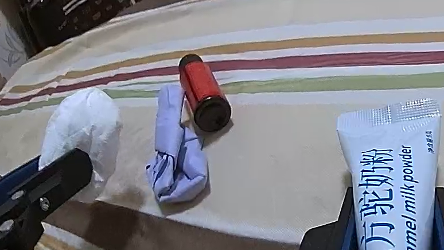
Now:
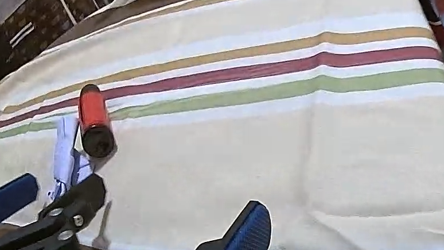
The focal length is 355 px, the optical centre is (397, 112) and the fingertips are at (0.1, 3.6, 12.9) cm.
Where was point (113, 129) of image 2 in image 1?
[229, 102]
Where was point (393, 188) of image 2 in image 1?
out of view
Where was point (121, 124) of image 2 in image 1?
[236, 98]
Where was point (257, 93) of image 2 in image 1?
[402, 80]
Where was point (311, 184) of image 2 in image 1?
out of view
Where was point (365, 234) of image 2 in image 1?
out of view
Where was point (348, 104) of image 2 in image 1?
out of view
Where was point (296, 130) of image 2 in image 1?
out of view
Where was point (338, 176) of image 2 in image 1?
out of view
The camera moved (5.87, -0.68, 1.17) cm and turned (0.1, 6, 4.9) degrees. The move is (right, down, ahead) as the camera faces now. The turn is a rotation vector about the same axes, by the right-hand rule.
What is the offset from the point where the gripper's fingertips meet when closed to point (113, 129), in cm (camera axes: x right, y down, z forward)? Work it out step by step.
In image 1: (229, 102)
Lens distortion: too large to triangulate
Depth by eye ≈ 17.8 cm
Right of the camera ≈ -18.7 cm
Down from the camera ≈ 1.1 cm
From the fingertips = (right, down, depth) - fingertips = (-18.7, 1.1, 17.8) - (0.1, 3.6, 12.9) = (-18.8, -2.5, 4.9) cm
Would closing now pinch that exact spot? no
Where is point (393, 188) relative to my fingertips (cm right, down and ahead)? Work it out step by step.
In image 1: out of view, so can't triangulate
Depth by eye ≈ 14.1 cm
Right of the camera = (x - centre x) · depth / focal length = (393 - 397) · 14.1 / 355 = -0.2 cm
Down from the camera = (y - centre y) · depth / focal length = (188 - 112) · 14.1 / 355 = 3.0 cm
From the fingertips = (right, down, depth) - fingertips = (-0.2, 3.0, 14.1) - (0.1, 3.6, 12.9) = (-0.3, -0.6, 1.2) cm
Would closing now pinch that exact spot? maybe
